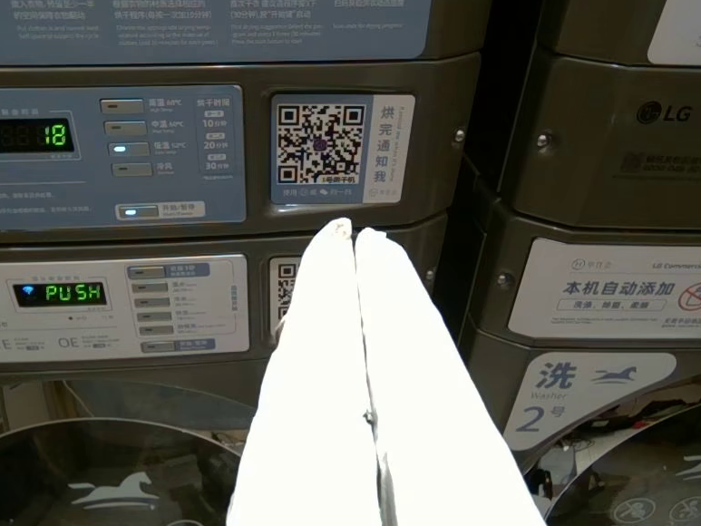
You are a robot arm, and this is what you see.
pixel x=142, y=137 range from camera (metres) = 0.386
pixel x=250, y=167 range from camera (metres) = 0.420
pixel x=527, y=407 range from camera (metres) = 0.621
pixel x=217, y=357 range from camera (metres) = 0.515
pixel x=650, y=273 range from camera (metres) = 0.530
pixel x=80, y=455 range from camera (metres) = 0.593
